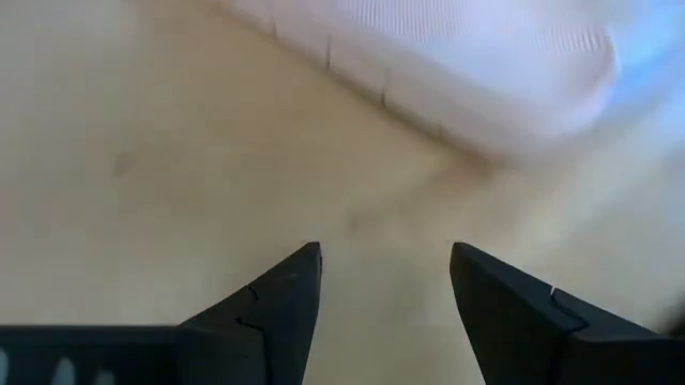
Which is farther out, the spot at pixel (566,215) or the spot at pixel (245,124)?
the spot at pixel (566,215)
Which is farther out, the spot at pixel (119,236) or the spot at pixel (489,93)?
the spot at pixel (489,93)
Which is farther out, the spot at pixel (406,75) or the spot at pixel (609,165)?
the spot at pixel (609,165)
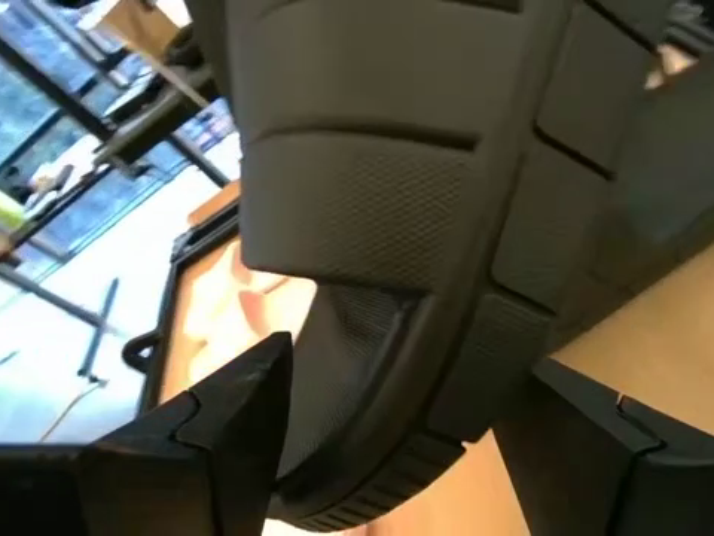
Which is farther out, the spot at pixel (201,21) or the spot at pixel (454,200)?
the spot at pixel (201,21)
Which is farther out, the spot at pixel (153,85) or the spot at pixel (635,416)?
the spot at pixel (153,85)
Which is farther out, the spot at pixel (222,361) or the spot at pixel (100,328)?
the spot at pixel (100,328)
